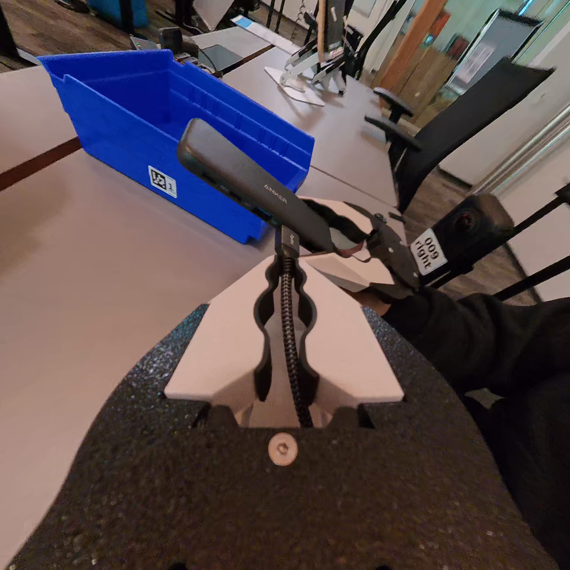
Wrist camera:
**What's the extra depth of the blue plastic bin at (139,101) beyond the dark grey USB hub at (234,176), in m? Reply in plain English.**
Depth difference is 0.252 meters.

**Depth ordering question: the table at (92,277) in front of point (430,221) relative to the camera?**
Yes

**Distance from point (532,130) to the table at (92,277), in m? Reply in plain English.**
Around 4.562 meters, point to point.

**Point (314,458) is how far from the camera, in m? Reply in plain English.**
0.049 meters from the camera.

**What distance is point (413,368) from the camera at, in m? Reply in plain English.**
Looks like 0.072 meters.

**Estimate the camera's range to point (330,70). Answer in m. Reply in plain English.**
0.967 meters.

